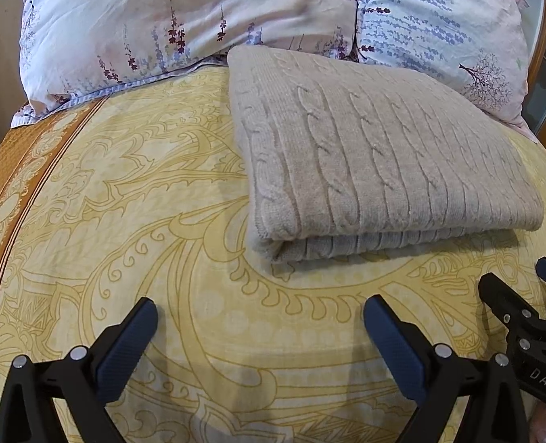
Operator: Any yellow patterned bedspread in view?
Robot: yes
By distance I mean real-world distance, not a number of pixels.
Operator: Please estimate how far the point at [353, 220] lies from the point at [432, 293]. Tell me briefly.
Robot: ~0.072 metres
